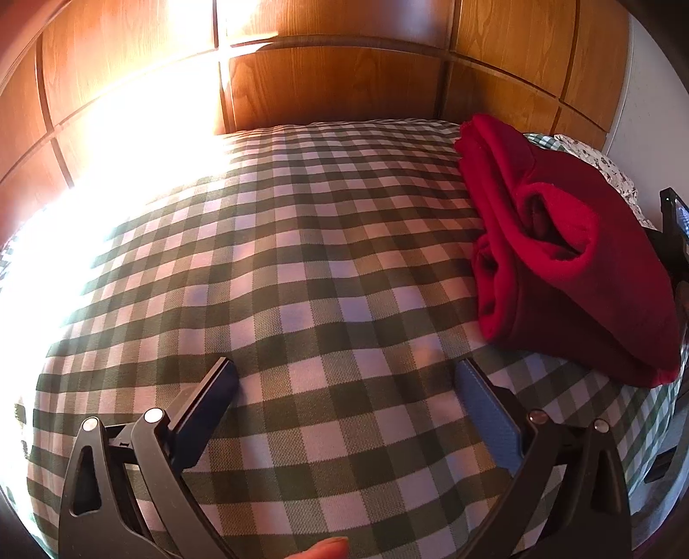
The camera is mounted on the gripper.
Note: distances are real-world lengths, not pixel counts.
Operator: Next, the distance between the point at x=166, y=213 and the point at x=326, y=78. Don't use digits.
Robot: Three hundred forty-three millimetres.
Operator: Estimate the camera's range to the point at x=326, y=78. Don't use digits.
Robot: Three hundred thirty-six millimetres.
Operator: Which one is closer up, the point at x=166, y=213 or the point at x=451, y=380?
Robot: The point at x=451, y=380.
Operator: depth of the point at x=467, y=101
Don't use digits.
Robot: Three hundred ninety-seven millimetres.
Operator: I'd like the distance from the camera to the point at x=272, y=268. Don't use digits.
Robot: One hundred forty-four millimetres.
